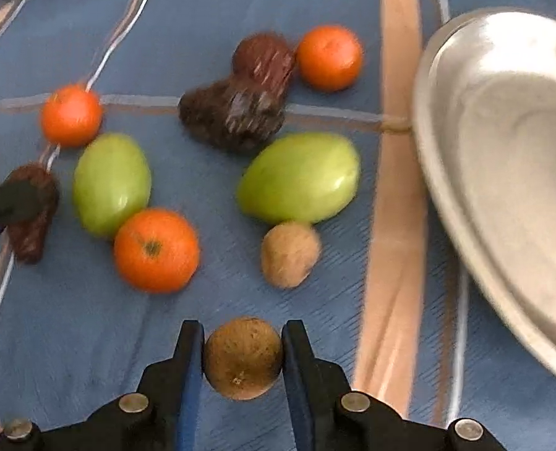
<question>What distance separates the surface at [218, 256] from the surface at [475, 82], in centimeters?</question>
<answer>17.5 centimeters</answer>
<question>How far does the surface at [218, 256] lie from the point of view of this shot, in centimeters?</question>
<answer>16.7 centimeters</answer>
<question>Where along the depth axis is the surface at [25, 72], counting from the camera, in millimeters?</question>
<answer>247 millimeters</answer>
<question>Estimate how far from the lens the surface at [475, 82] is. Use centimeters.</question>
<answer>19.0 centimeters</answer>
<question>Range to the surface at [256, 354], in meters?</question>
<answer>0.107 meters</answer>
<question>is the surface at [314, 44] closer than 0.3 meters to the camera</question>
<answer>yes</answer>
